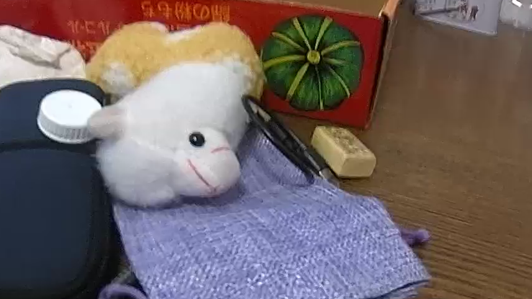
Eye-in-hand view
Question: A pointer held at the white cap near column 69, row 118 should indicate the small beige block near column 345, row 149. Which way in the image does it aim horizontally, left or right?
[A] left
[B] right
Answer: B

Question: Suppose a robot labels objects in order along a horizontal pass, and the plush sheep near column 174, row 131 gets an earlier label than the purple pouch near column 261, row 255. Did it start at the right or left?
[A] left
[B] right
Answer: A

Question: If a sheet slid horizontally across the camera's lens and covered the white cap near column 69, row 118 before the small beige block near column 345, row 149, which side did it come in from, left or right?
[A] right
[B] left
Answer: B

